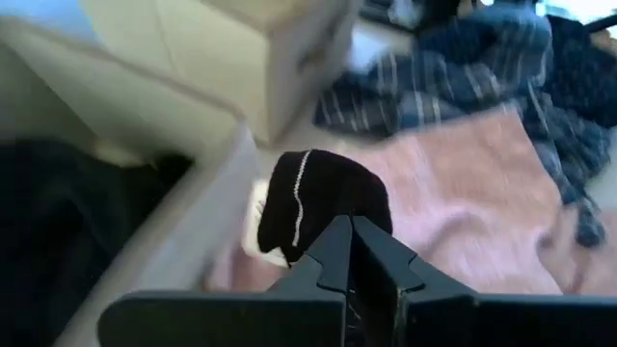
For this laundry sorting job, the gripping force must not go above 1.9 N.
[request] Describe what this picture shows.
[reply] A gripper holds a piece of black fabric with a white line on it above a pink cloth, with a plaid garment behind and pale boxes to the left, one with dark fabric inside.
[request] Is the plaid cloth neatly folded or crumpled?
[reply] It is crumpled.
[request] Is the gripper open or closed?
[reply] The gripper is closed.
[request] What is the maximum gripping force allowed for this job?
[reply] 1.9 N
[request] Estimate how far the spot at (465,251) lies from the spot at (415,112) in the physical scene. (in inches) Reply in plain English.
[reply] That's roughly 6.7 inches.
